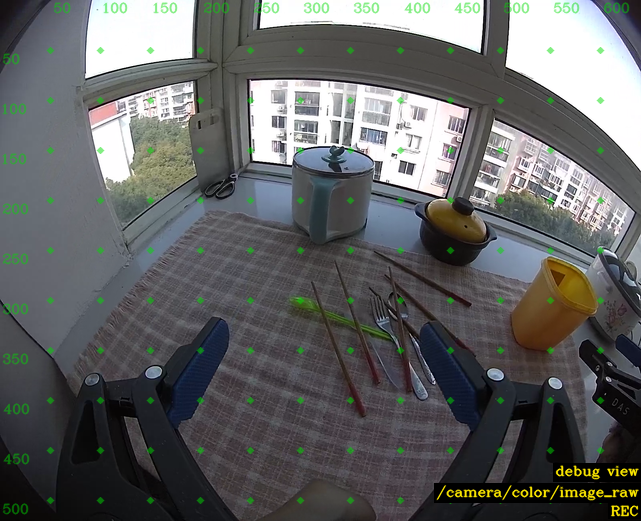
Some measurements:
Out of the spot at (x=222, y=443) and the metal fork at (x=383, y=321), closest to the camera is the spot at (x=222, y=443).
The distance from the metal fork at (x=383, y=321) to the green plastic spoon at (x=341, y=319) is 68mm.
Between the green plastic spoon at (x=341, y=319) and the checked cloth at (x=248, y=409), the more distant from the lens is the green plastic spoon.
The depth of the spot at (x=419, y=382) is 286mm.
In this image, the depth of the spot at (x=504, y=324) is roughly 355mm.
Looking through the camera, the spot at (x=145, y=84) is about 340mm away.
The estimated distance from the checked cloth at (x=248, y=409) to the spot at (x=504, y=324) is 448mm.
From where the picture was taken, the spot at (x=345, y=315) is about 373mm away.
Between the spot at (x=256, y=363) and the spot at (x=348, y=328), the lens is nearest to the spot at (x=256, y=363).
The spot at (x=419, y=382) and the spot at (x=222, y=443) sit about 268mm from each other.
